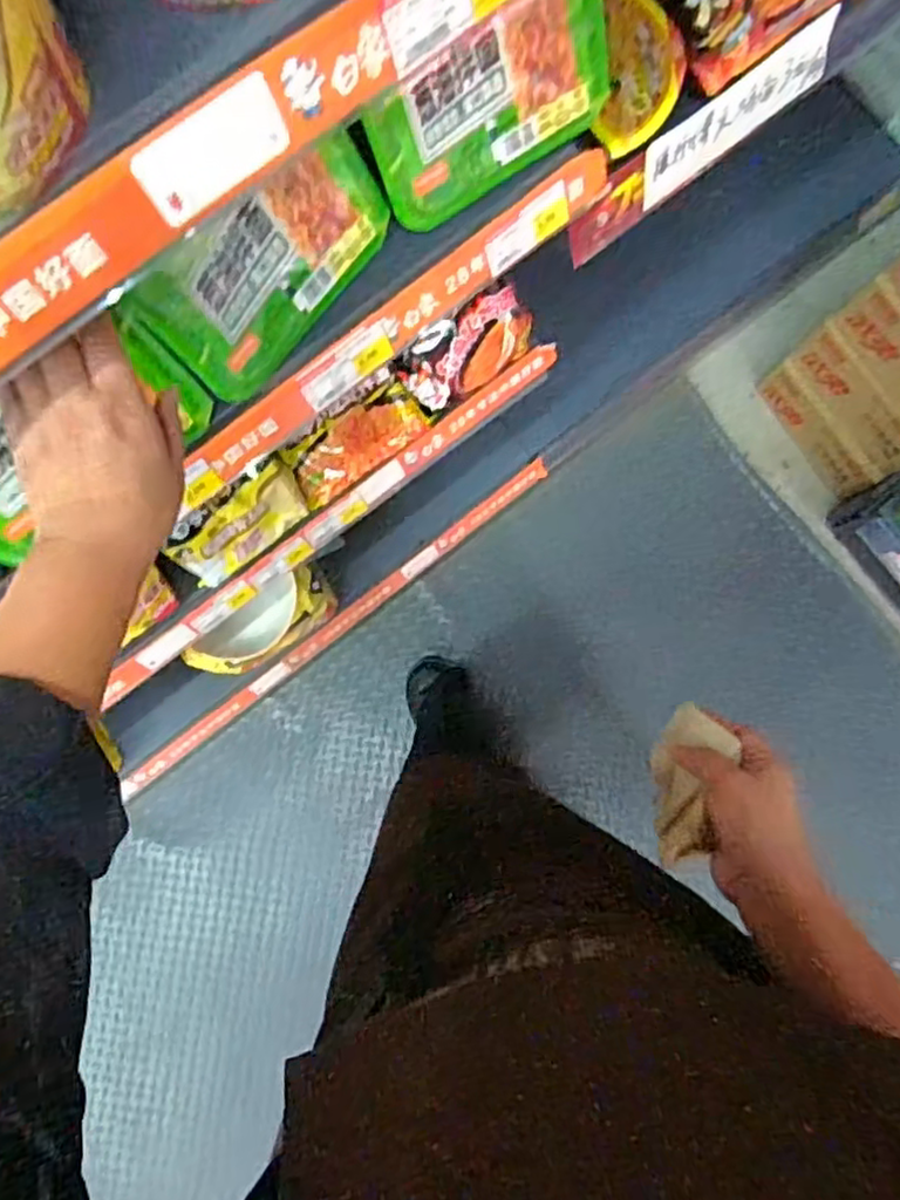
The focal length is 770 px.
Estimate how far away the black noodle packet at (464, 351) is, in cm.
80.9
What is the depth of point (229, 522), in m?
0.772
